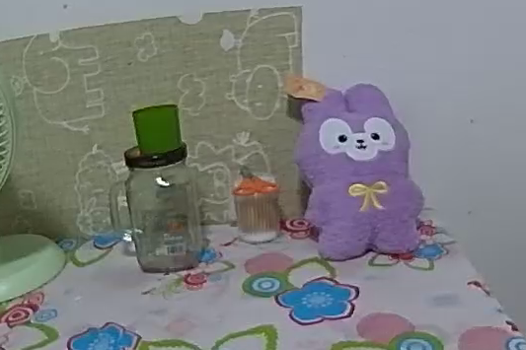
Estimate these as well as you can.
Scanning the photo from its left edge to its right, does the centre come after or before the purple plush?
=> before
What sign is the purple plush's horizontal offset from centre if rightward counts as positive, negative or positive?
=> positive
